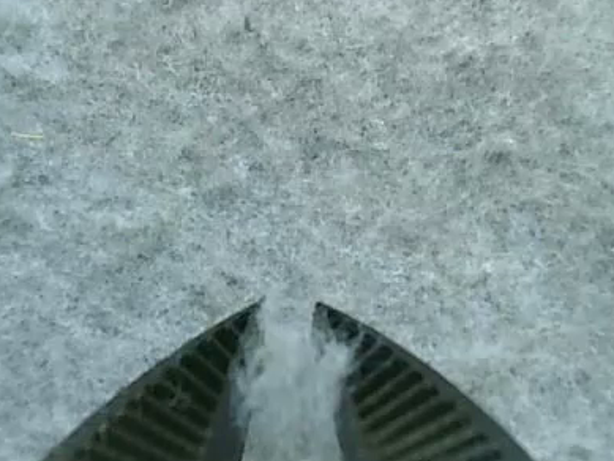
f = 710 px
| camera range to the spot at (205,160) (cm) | 14 |
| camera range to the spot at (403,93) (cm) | 14 |
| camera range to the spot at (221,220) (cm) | 14 |
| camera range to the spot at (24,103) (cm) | 14 |
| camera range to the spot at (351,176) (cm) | 14 |
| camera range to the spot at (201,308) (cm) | 14 |
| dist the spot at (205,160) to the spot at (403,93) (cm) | 4 |
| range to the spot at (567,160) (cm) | 14 |
